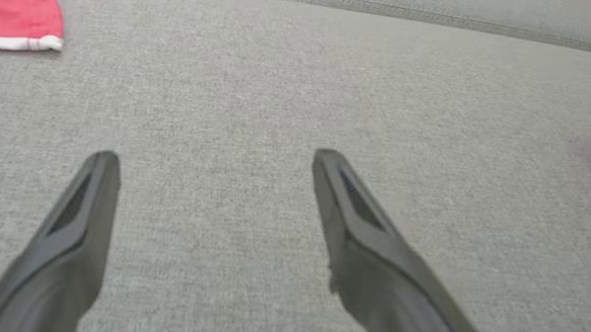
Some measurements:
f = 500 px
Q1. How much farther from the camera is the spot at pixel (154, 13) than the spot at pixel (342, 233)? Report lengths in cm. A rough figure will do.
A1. about 24 cm

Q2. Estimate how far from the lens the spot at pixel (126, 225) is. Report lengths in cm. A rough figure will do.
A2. about 18 cm

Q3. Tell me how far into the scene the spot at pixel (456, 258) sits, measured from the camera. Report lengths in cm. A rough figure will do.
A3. about 22 cm

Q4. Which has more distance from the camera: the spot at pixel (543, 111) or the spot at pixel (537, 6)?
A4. the spot at pixel (537, 6)

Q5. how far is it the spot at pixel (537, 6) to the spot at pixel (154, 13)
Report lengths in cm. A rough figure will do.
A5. about 58 cm

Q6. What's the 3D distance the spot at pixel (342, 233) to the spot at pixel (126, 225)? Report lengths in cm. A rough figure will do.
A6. about 12 cm

